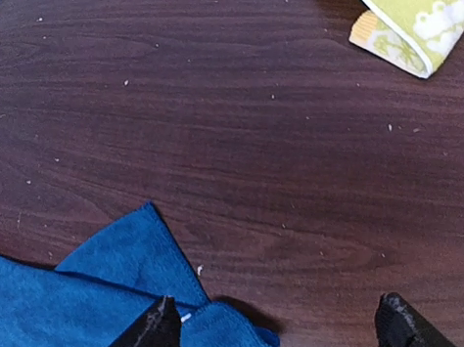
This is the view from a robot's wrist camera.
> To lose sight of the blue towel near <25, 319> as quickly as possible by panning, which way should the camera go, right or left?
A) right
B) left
A)
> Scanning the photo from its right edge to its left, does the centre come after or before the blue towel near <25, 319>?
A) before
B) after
A)
